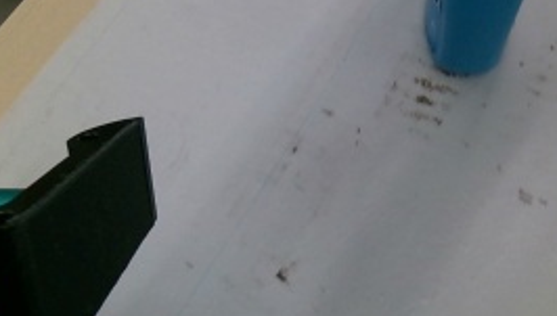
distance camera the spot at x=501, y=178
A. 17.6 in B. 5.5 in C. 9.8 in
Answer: C. 9.8 in
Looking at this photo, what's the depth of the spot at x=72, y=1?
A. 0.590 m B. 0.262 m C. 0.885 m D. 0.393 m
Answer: D. 0.393 m
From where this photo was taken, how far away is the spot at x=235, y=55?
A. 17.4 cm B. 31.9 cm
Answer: B. 31.9 cm
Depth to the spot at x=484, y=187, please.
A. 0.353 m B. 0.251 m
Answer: B. 0.251 m
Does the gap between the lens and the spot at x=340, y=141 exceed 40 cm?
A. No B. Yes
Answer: A. No
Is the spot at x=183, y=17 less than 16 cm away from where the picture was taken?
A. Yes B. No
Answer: B. No
